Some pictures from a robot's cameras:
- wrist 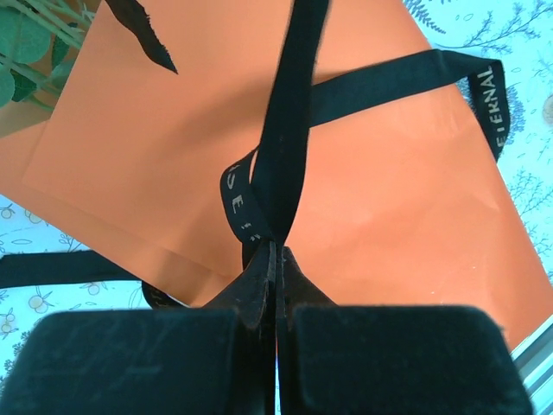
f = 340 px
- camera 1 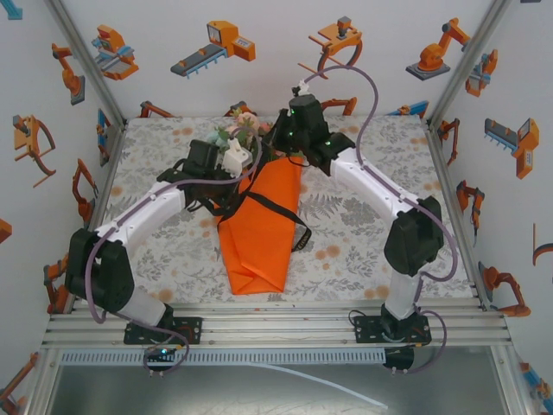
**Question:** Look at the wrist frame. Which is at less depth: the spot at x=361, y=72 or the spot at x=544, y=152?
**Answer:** spot at x=361, y=72

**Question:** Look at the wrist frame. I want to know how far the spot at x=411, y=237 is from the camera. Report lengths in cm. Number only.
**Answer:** 23.9

